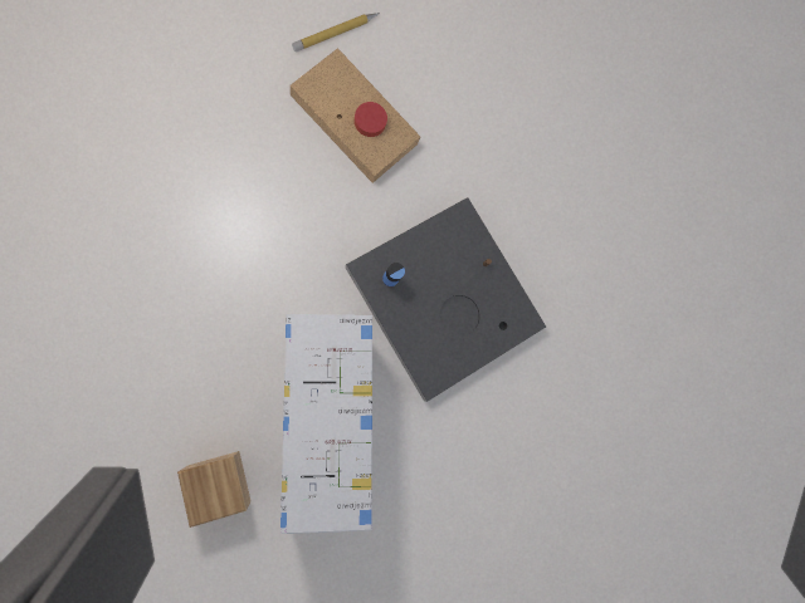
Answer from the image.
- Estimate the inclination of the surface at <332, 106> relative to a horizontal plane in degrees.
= 0
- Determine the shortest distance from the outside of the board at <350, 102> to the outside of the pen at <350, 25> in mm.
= 19
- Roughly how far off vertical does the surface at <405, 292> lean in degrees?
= 90
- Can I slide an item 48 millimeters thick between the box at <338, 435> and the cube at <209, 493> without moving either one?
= No.
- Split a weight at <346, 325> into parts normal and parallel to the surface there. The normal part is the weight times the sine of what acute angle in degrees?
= 90
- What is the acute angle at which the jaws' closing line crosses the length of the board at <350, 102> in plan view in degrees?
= 46
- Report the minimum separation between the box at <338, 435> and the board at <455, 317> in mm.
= 16
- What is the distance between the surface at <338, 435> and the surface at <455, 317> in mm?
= 168
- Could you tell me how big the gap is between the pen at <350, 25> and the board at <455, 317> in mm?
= 196
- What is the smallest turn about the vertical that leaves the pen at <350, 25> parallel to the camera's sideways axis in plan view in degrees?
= 29
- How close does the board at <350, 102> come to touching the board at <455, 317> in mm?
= 56
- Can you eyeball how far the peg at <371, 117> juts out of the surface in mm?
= 10
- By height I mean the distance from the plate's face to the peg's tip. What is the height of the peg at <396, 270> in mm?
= 36
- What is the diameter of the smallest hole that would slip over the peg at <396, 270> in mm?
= 14
